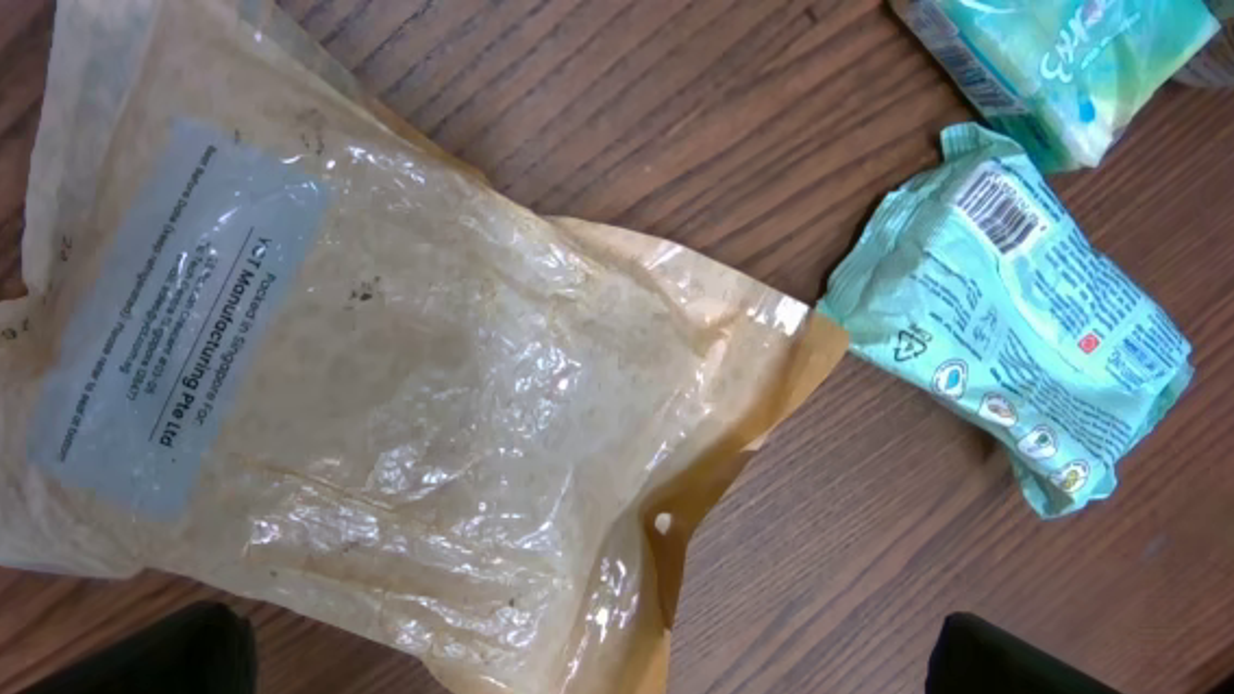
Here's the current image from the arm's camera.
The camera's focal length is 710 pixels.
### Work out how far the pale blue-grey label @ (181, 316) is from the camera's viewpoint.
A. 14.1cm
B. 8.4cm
A.

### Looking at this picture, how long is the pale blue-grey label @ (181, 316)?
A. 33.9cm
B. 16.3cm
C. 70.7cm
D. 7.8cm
D.

